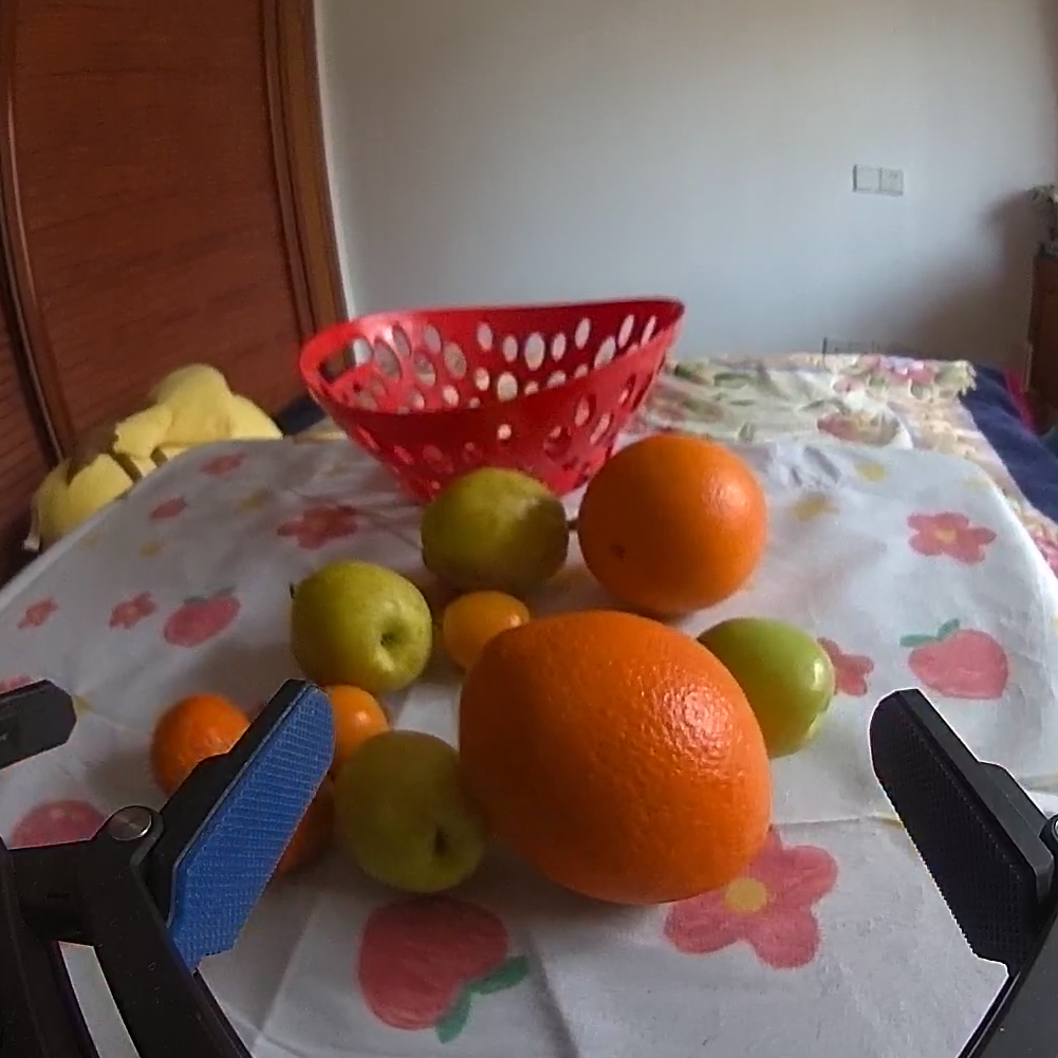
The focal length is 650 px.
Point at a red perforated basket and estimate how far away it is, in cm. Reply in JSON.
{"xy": [505, 378], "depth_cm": 49.6}
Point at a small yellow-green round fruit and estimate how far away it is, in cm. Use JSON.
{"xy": [494, 531], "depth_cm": 28.2}
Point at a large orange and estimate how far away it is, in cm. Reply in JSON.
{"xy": [611, 750], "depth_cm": 13.7}
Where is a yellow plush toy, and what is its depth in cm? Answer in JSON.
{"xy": [195, 407], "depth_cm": 73.4}
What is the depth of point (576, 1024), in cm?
13.3
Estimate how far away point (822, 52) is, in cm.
161.4
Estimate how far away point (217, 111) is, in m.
0.927
